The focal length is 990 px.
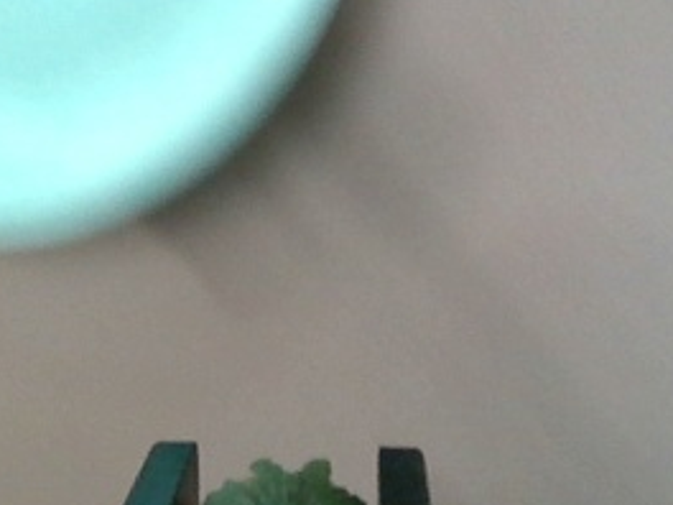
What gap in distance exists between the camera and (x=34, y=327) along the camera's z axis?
271 mm

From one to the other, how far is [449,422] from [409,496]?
11.0cm

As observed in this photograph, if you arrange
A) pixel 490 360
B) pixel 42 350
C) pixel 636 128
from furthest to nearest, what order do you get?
pixel 42 350 → pixel 490 360 → pixel 636 128

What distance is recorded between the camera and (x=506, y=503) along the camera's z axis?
0.256 m

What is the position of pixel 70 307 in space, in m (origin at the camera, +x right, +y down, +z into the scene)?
(-0.071, 0.014, 0.267)

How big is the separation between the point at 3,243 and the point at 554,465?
0.508ft

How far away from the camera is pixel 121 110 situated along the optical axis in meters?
0.239

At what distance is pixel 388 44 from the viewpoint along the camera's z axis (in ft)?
0.766

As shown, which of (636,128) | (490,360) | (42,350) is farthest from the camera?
(42,350)

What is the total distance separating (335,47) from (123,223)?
7.3 cm

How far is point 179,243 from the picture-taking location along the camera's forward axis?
0.256 metres

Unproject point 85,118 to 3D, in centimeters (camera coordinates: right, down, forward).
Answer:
(-6.2, -3.3, 24.2)

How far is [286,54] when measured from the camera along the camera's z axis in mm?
219

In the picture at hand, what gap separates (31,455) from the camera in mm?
281

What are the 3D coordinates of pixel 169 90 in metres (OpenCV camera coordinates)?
(-0.040, -0.039, 0.234)

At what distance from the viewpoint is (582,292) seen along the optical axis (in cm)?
23.9

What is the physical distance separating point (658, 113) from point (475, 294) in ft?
0.202

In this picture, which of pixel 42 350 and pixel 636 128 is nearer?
pixel 636 128

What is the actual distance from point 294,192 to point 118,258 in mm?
52

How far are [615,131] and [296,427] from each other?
0.110 metres

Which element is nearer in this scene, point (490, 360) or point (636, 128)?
point (636, 128)

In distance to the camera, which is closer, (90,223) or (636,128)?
(636,128)

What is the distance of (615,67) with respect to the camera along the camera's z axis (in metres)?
0.225
